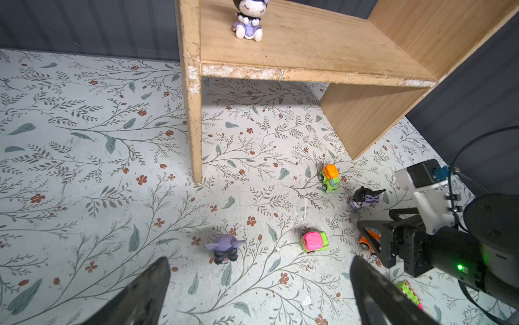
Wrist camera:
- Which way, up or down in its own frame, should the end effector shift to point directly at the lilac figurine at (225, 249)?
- Go down.
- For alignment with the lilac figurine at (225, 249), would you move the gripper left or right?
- I'd say left.
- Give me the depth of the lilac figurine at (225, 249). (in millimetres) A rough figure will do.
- Looks like 238 mm.
